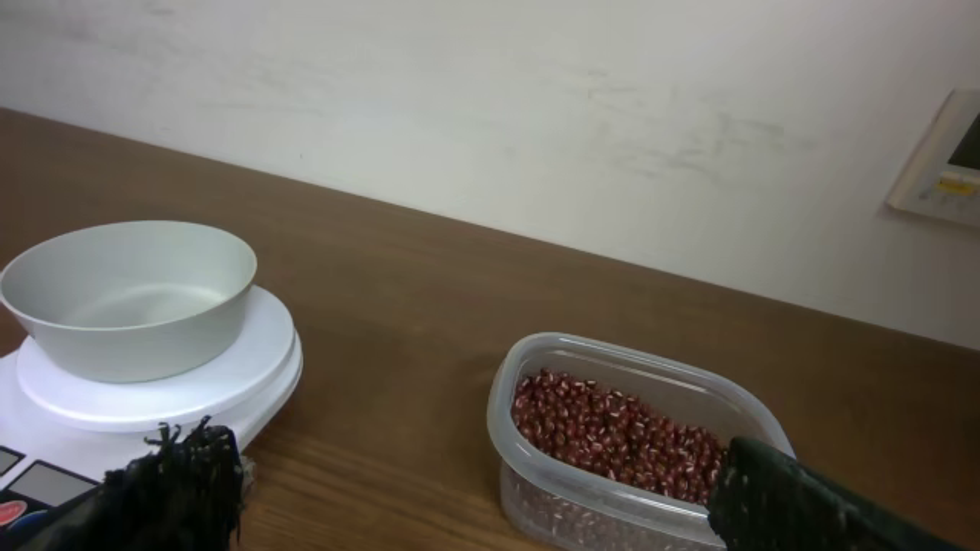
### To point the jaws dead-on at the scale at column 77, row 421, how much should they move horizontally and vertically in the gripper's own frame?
20.5 centimetres left and 9.8 centimetres down.

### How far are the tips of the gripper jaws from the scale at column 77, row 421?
25.7 centimetres.

